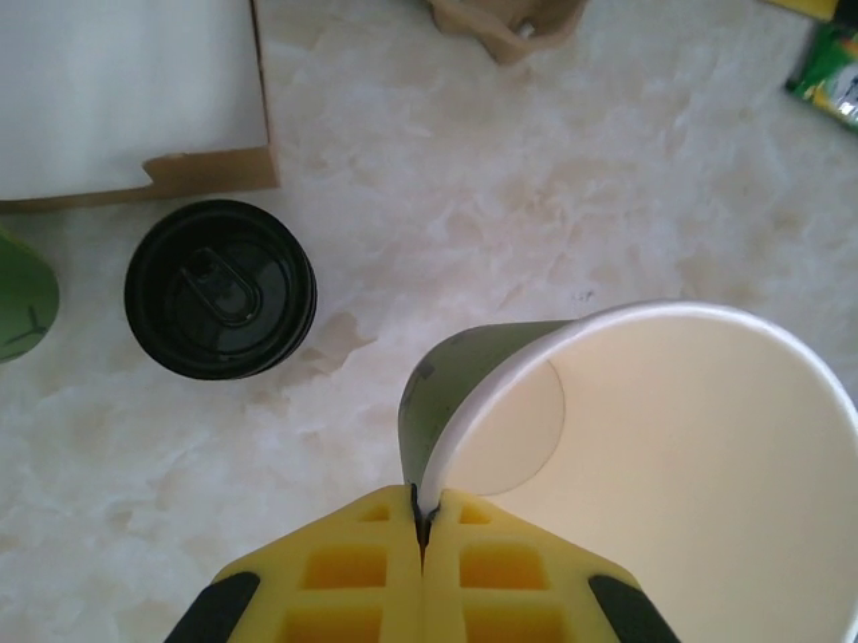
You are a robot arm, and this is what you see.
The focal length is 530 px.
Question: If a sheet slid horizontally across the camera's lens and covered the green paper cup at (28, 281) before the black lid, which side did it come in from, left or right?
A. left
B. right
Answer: A.

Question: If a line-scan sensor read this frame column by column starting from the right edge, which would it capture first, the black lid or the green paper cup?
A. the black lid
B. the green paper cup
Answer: A.

